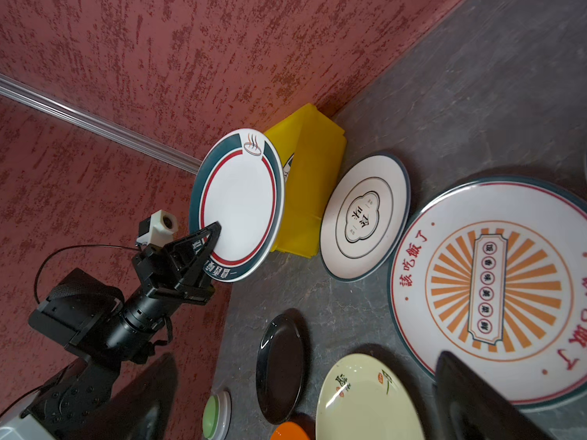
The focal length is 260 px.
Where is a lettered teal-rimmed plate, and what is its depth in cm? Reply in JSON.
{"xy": [237, 191], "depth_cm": 33.9}
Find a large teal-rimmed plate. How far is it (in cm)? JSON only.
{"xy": [513, 283], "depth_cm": 21.6}
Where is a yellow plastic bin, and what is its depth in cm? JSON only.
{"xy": [307, 139], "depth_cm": 43.9}
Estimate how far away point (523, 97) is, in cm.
25.7
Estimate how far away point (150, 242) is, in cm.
37.6
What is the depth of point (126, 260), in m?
0.699
